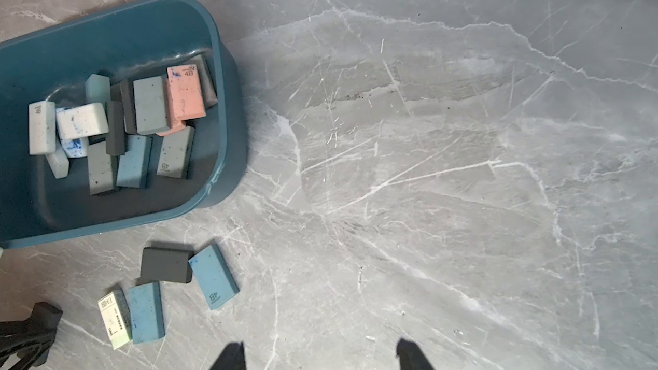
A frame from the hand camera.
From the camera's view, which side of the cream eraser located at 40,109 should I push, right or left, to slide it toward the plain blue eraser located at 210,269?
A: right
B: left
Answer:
B
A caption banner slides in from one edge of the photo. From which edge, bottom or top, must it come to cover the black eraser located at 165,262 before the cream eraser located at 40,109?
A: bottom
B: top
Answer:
A
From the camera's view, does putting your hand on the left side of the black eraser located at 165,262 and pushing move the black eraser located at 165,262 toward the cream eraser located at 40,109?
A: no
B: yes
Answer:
A
